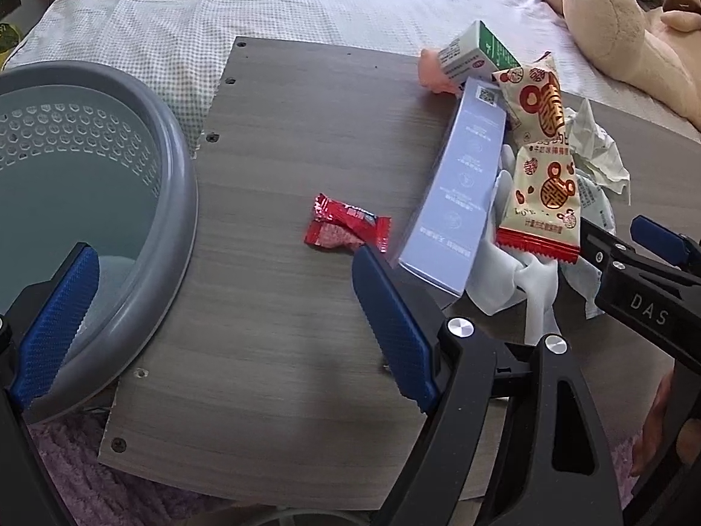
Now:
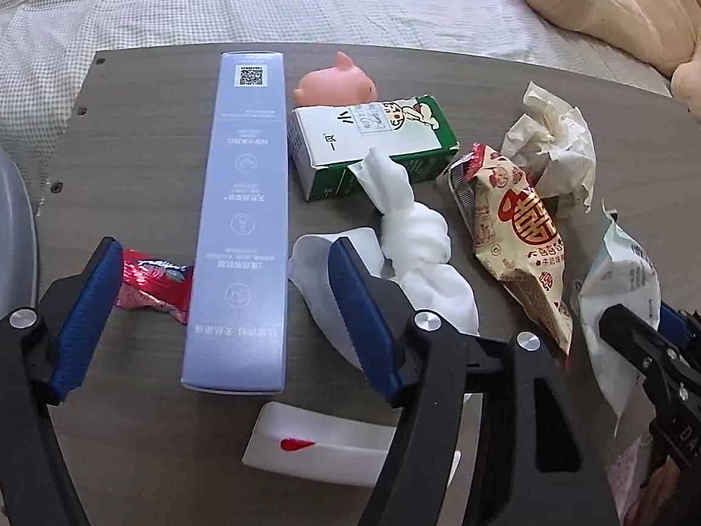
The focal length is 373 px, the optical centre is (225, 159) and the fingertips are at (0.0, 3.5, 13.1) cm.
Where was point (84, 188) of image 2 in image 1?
[241, 141]
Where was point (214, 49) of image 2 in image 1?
[336, 49]
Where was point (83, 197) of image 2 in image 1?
[241, 148]
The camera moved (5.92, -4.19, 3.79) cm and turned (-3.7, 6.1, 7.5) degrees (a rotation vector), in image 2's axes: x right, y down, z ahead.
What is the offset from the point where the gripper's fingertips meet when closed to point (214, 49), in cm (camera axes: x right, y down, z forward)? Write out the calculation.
In image 1: (336, 49)
Lens distortion: too large to triangulate
Estimated depth ≈ 25.0 cm
Right of the camera ≈ -0.8 cm
Down from the camera ≈ -7.6 cm
Offset = (right, down, depth) − fingertips = (-0.8, -7.6, 25.0) − (0.0, 3.5, 13.1) = (-0.8, -11.1, 11.9) cm
Is that point where the fingertips would close? no
